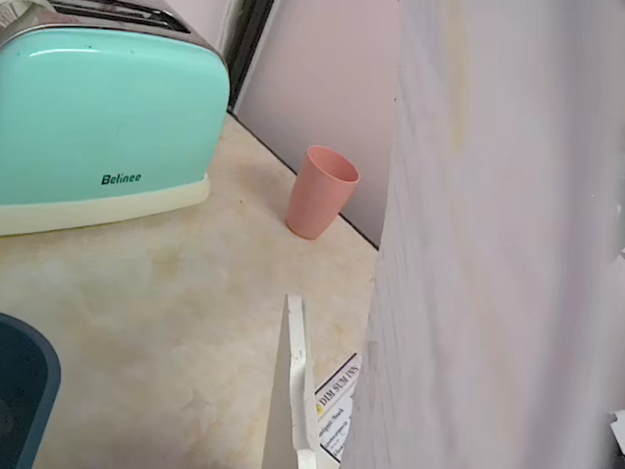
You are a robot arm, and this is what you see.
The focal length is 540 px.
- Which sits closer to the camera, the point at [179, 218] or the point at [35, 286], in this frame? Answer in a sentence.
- The point at [35, 286] is nearer the lens.
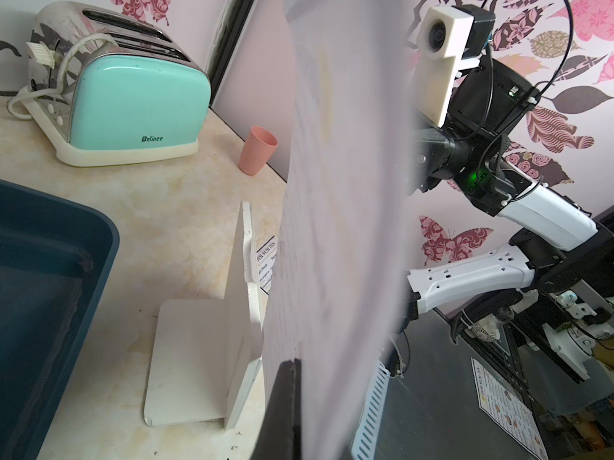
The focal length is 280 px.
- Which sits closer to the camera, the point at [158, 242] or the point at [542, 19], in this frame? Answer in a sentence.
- The point at [158, 242] is nearer the lens.
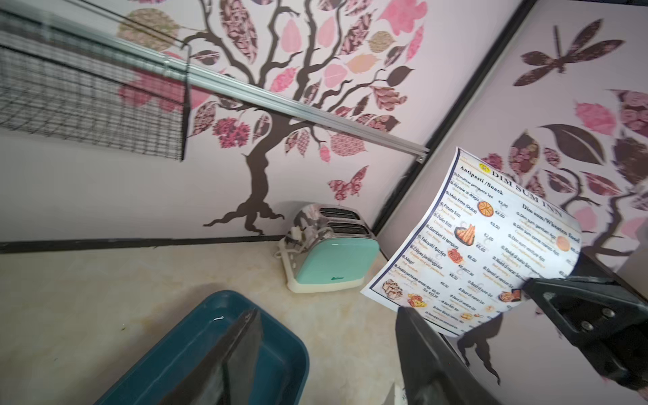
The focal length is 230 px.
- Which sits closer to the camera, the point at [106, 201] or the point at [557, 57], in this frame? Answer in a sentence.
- The point at [106, 201] is nearer the lens.
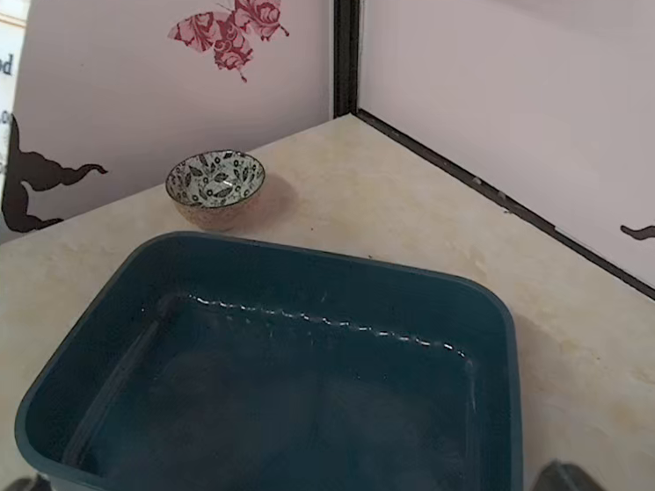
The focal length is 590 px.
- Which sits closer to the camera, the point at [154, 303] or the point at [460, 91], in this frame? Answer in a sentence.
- The point at [154, 303] is nearer the lens.
